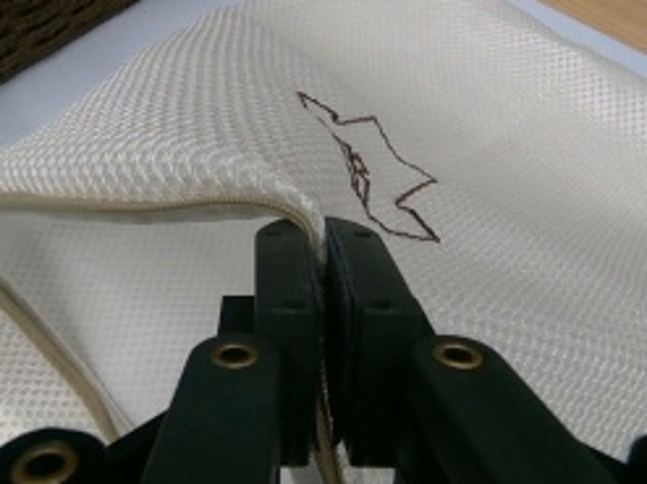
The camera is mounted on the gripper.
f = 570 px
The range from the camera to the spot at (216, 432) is 0.060 meters.
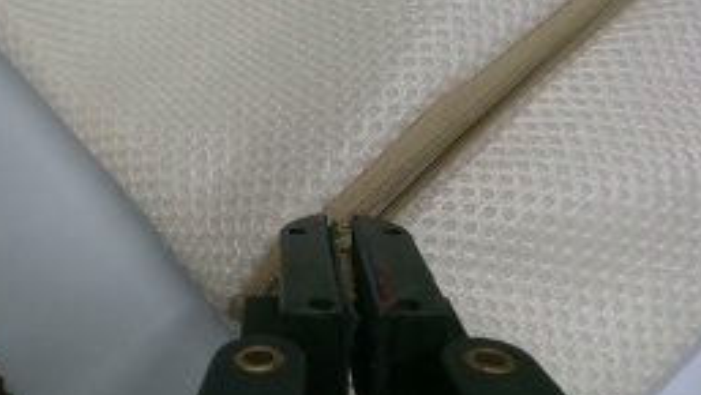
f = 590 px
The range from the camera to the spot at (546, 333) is 0.115 meters.
